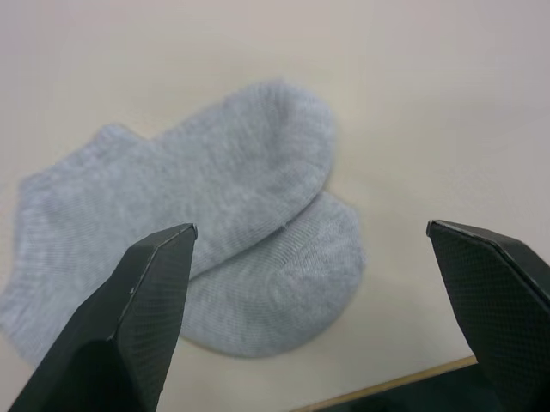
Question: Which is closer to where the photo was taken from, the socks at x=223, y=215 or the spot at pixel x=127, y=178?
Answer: socks at x=223, y=215

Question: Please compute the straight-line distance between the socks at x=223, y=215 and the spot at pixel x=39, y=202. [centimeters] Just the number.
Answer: 11.8

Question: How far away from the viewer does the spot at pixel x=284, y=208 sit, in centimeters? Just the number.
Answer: 14.0

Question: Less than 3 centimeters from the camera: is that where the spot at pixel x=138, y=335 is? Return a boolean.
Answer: false

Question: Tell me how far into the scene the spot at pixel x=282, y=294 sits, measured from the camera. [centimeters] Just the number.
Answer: 12.7

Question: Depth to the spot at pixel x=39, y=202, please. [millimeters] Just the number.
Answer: 189

